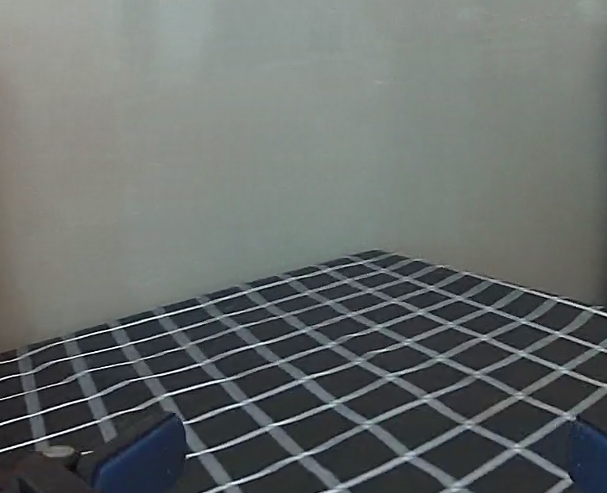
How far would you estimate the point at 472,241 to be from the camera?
0.804 meters

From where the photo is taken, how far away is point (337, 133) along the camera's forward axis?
67.1 centimetres

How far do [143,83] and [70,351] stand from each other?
261mm

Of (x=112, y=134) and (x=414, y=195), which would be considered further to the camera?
(x=414, y=195)

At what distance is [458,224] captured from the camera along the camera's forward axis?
2.586ft

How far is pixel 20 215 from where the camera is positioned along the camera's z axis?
51.1 cm

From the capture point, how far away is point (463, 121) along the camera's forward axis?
767 mm

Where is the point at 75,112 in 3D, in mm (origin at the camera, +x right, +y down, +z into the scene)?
(-218, -128, 523)

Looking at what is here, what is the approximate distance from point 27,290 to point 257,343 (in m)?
0.237

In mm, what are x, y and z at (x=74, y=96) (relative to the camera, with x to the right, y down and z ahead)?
(-220, -143, 520)

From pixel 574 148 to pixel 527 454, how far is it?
0.750 metres

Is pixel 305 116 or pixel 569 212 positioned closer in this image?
pixel 305 116

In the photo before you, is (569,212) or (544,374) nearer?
(544,374)

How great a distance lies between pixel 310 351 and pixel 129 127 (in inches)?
11.16

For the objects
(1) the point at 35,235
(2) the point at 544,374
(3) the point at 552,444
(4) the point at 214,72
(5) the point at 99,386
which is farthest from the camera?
(4) the point at 214,72

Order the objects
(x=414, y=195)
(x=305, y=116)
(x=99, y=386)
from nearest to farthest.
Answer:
(x=99, y=386)
(x=305, y=116)
(x=414, y=195)

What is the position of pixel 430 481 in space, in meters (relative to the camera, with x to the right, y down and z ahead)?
(0.063, 0.119, 0.278)

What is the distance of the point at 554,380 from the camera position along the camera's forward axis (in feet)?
1.163

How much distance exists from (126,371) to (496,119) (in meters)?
0.610

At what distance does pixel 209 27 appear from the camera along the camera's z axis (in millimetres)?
574

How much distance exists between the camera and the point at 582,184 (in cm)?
92.5

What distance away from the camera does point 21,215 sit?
512 millimetres

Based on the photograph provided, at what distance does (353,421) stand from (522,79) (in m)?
0.655
